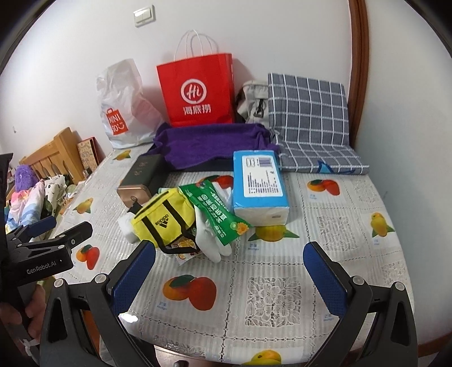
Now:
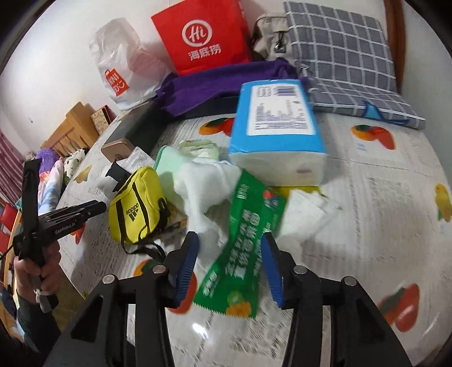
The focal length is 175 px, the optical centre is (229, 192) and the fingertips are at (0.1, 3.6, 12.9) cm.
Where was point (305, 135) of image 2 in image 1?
[278, 197]
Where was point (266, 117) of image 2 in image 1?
[254, 184]
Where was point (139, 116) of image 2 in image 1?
[152, 167]
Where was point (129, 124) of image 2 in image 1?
[143, 172]
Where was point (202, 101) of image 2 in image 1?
[201, 161]
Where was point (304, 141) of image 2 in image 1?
[277, 200]
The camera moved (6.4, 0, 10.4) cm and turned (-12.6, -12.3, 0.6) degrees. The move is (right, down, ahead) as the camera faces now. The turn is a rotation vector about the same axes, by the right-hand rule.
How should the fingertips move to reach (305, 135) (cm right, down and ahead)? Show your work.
Same point in image 1: (278, 197)
Lens distortion: too large to triangulate
Depth ≈ 14.1 cm
Right of the camera ≈ 6.9 cm
Down from the camera ≈ -5.1 cm
From the fingertips = (right, down, depth) - fingertips = (6.9, -5.1, 14.1) - (0.1, 3.6, 12.9) = (6.8, -8.7, 1.2) cm
Between the fingers? no
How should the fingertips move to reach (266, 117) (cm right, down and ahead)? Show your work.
Same point in image 1: (254, 184)
Lens distortion: too large to triangulate
Depth ≈ 16.5 cm
Right of the camera ≈ 3.8 cm
Down from the camera ≈ -7.6 cm
From the fingertips = (right, down, depth) - fingertips = (3.8, -7.6, 16.5) - (0.1, 3.6, 12.9) = (3.7, -11.2, 3.6) cm
Between the fingers? no
